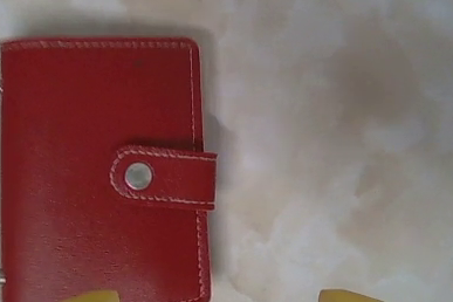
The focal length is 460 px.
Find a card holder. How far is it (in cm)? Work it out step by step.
Pixel: (101, 176)
Opposite edges: (0, 178), (214, 178)
Size in pixels = 214 - 0 = 214 px
Actual size: about 8.0 cm
Distance from the camera = focal length * actual size / size in pixels = 460 * 8.0 / 214 = 17.2 cm
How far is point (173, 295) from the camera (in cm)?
17.3
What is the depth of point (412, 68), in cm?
19.6
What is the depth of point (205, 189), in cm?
17.3
